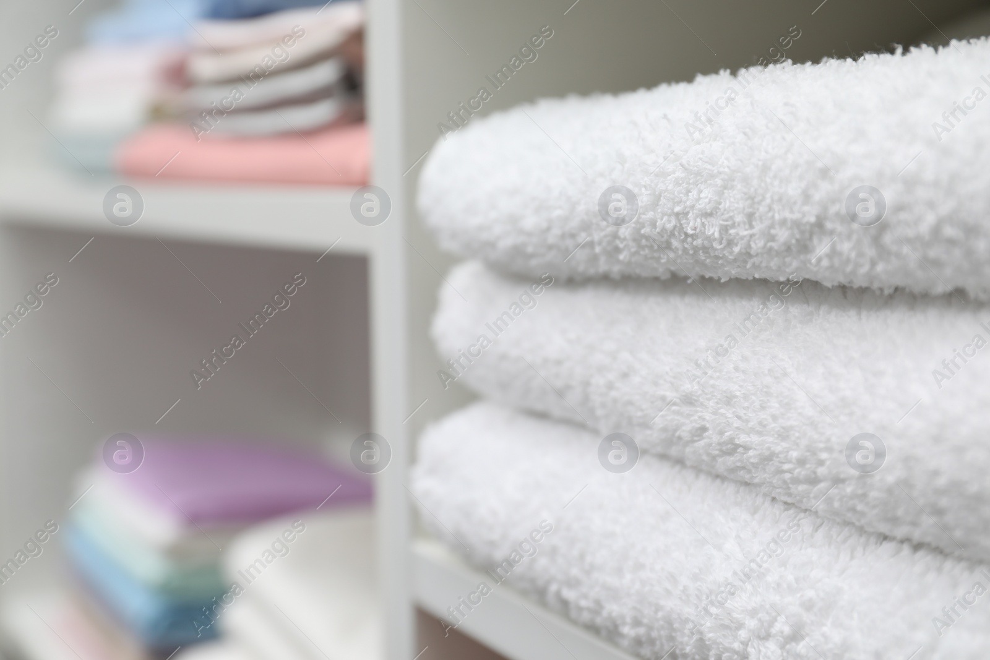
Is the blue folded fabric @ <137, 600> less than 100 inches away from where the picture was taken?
Yes
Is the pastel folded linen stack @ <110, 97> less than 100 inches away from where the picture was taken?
Yes
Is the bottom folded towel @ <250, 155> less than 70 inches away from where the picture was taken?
Yes
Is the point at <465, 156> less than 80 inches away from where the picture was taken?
Yes
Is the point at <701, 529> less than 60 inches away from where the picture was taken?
Yes
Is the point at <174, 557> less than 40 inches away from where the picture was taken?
No
